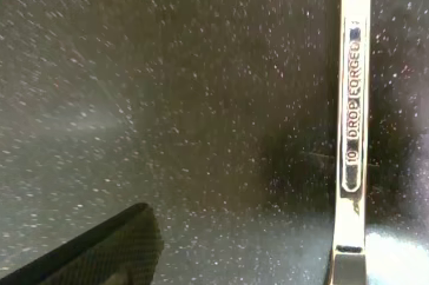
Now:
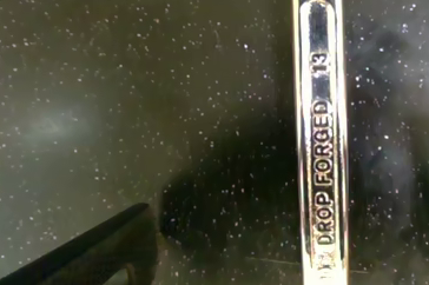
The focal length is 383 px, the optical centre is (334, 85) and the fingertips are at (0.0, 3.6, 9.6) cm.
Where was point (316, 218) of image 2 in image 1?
[348, 118]
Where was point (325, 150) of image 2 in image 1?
[356, 73]
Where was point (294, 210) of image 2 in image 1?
[332, 119]
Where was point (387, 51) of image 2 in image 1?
[397, 20]
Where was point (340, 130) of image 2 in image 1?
[365, 64]
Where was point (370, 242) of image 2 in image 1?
[381, 145]
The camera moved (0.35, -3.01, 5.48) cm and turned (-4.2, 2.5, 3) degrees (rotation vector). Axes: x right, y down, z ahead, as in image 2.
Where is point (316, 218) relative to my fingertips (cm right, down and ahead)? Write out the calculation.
In image 1: (348, 118)
Lens distortion: small
Corrected for the turn = (348, 118) rotated by (4.2, -2.5, -3) degrees = (332, 90)
Disparity in y = 90 − 218 = -128 px
Pixels from centre = 90 − 85 = 5 px
Depth = (focal length × move down − pixels from centre × move ahead) ÷ disparity = (383 × (-3.01) − 5 × 5.48) ÷ (-128) = (-1152.83 − 27.4) ÷ (-128) = -1180.23 ÷ (-128) = 9.2 cm
Right of the camera = (x − centre x) × depth ÷ focal length = (316 − 334) × 9.2 ÷ 383 = -0.4 cm
Down from the camera = (y − centre y) × depth ÷ focal length = (218 − 85) × 9.2 ÷ 383 = 3.2 cm
Offset = (right, down, depth) − fingertips = (-0.4, 3.2, 9.2) − (0.0, 3.6, 9.6) = (-0.4, -0.4, -0.4) cm
Between the fingers? yes
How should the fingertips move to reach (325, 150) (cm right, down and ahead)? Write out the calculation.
In image 1: (356, 73)
Lens distortion: small
Corrected for the turn = (356, 73) rotated by (4.2, -2.5, -3) degrees = (338, 44)
Disparity in y = 44 − 150 = -106 px
Pixels from centre = 44 − 85 = -41 px
Depth = (focal length × move down − pixels from centre × move ahead) ÷ disparity = (383 × (-3.01) − (-41) × 5.48) ÷ (-106) = (-1152.83 − (-224.68)) ÷ (-106) = -928.15 ÷ (-106) = 8.8 cm
Right of the camera = (x − centre x) × depth ÷ focal length = (325 − 334) × 8.8 ÷ 383 = -0.2 cm
Down from the camera = (y − centre y) × depth ÷ focal length = (150 − 85) × 8.8 ÷ 383 = 1.5 cm
Offset = (right, down, depth) − fingertips = (-0.2, 1.5, 8.8) − (0.0, 3.6, 9.6) = (-0.2, -2.1, -0.8) cm
Between the fingers? no
